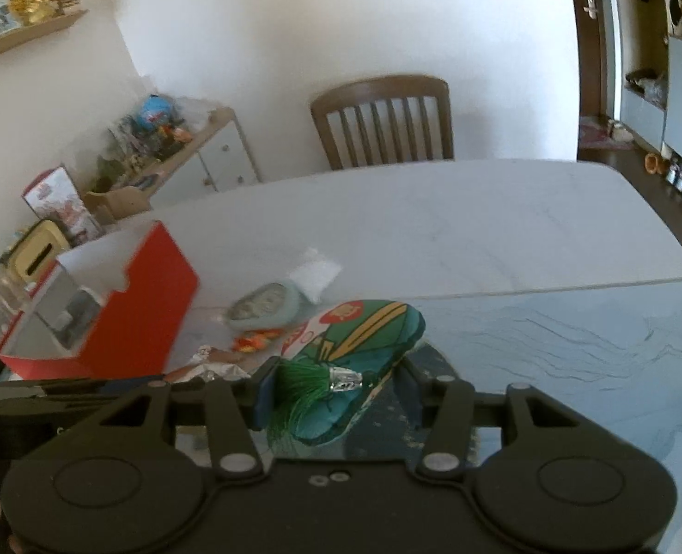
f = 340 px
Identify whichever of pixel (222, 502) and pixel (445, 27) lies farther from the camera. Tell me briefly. pixel (445, 27)
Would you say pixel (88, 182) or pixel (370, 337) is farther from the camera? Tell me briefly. It would be pixel (88, 182).
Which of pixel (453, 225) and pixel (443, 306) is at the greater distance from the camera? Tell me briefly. Pixel (453, 225) is deeper.
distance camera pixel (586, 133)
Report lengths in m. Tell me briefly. Looks like 1.93 meters.
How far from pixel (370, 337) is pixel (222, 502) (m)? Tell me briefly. roughly 0.09 meters
